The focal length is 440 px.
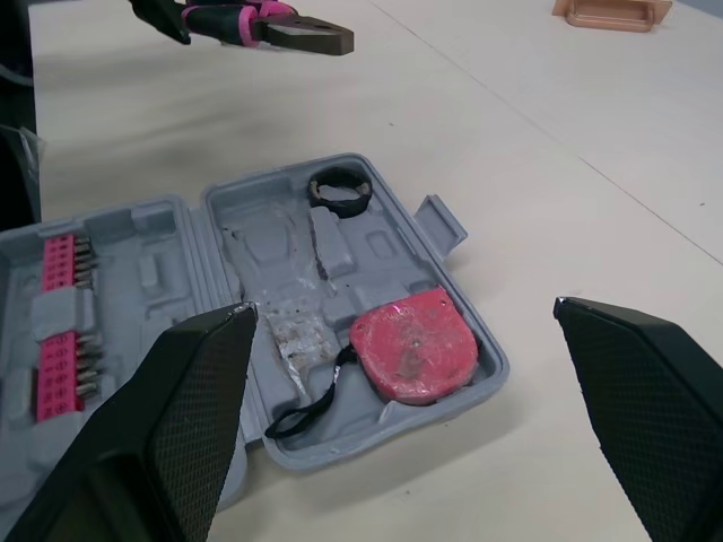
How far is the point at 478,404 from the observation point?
8.81 inches

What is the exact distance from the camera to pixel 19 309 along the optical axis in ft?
0.81

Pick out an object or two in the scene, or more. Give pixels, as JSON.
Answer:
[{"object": "small black ring", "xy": [340, 190]}]

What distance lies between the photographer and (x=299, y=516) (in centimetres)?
18.8

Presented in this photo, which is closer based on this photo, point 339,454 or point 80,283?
point 339,454

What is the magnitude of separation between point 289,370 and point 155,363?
15.4 centimetres

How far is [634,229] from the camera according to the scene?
1.036 ft

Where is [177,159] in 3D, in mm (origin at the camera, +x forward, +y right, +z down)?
(351, -146, -90)

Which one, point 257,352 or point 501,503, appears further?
point 257,352

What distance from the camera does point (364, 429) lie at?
0.20m

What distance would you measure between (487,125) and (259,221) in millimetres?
232

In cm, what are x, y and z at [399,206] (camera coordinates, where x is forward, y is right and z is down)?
(29.6, 2.4, -4.4)

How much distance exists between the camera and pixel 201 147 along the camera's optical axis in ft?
1.19

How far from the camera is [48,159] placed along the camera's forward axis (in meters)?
0.35

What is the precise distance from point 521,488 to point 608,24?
605 mm

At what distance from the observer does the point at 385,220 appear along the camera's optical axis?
0.30 meters

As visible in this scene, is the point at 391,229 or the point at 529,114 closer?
the point at 391,229

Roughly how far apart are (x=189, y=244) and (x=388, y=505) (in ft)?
0.59
